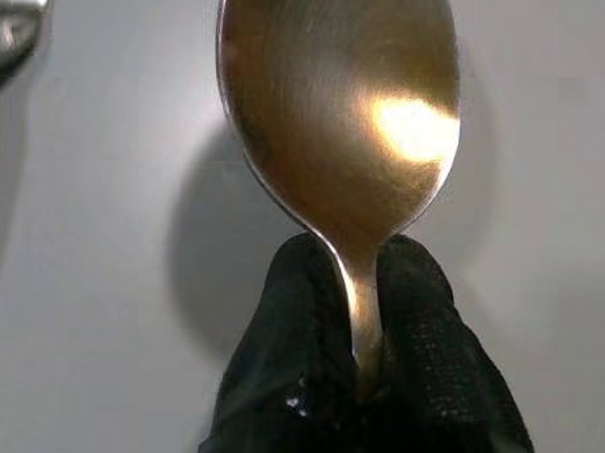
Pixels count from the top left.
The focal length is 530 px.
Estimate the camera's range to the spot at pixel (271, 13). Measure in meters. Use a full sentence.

Looking through the camera, the spot at pixel (271, 13) is about 0.092 meters away.

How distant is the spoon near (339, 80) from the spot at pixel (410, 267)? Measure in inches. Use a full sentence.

The vector from the spot at pixel (410, 267) to the spoon near (339, 80) has a length of 1.4 inches.

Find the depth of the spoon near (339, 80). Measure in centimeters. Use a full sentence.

The camera is separated from the spoon near (339, 80) by 9.5 centimeters.

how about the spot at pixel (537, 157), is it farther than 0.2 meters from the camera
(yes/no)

No.

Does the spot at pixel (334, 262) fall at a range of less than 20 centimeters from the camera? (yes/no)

Yes.

